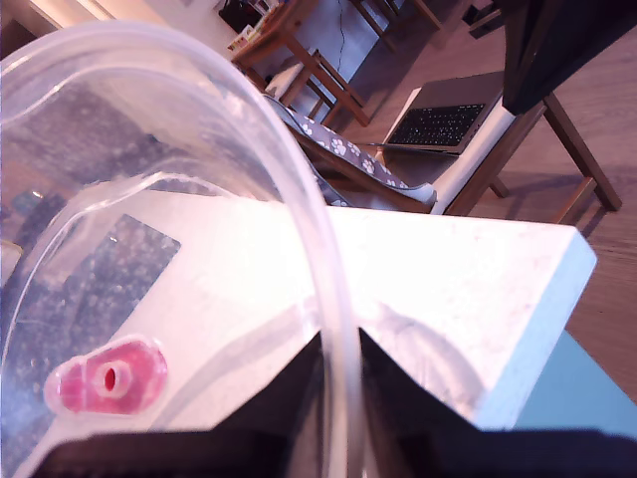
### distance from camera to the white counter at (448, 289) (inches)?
7.1 in

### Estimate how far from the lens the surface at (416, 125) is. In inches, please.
44.5 in

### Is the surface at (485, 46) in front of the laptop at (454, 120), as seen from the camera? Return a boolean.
false

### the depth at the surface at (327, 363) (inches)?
4.4 in

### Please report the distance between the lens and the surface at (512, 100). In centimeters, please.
23.3 cm

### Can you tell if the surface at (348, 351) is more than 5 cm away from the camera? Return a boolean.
true

